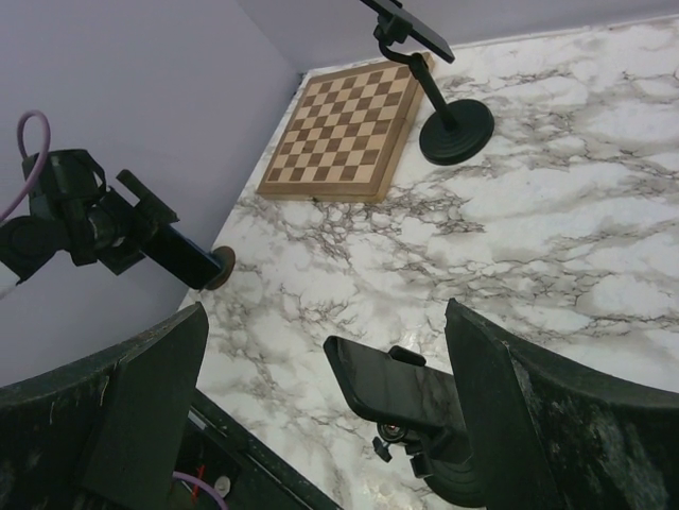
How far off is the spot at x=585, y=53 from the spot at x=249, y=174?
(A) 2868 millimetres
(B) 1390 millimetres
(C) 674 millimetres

C

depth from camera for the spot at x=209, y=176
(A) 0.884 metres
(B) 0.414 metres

A

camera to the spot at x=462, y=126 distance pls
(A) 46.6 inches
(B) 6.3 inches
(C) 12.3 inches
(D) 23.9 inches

D

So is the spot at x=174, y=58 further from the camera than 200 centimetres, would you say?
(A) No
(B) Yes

A

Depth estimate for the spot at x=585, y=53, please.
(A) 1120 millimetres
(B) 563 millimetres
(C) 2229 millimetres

B

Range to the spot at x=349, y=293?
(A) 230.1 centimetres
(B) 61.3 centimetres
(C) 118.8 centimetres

B

